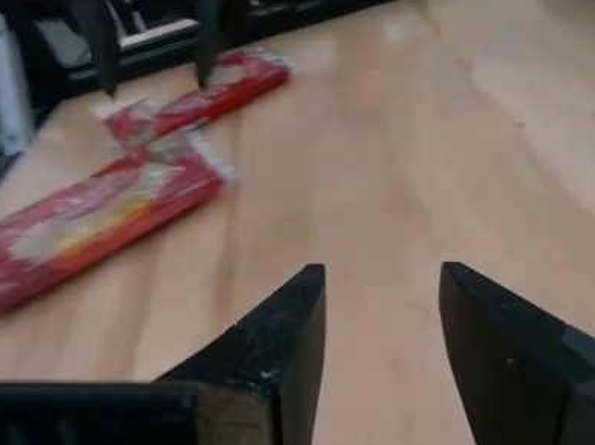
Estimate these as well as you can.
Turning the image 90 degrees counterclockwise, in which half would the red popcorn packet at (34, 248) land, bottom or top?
bottom
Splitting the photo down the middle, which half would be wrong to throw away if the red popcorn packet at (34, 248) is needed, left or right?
left
